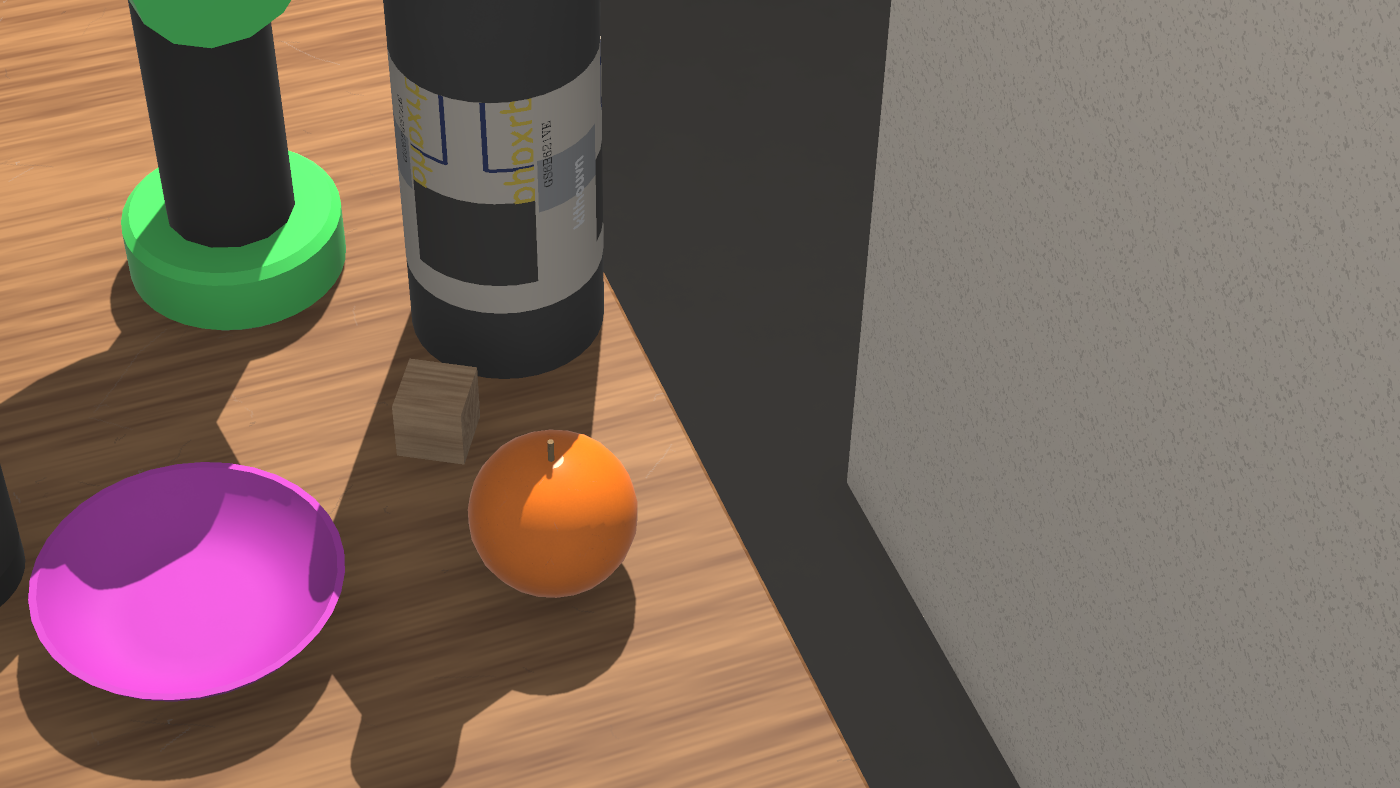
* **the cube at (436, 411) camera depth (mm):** 1005
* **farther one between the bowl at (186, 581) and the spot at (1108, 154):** spot at (1108, 154)
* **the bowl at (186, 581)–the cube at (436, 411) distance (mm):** 125
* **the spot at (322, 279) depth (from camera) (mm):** 1086
